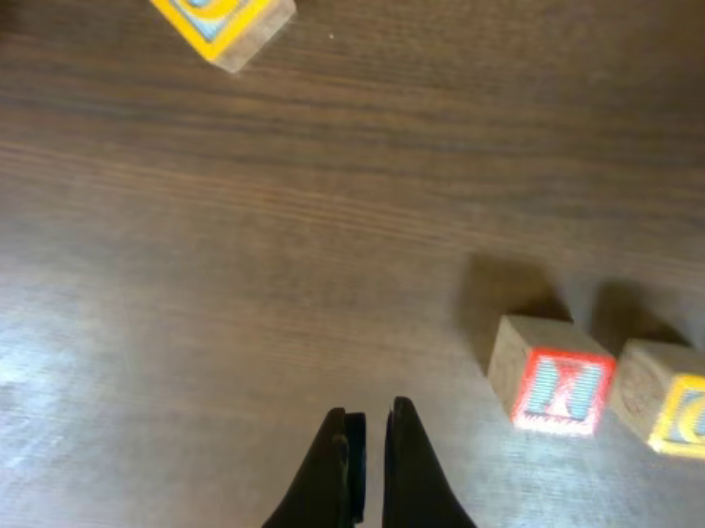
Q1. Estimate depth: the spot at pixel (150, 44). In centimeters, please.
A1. 16.0cm

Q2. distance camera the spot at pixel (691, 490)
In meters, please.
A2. 0.206m

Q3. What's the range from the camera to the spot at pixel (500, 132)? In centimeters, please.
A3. 16.8cm

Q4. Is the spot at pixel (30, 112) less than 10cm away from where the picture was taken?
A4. no

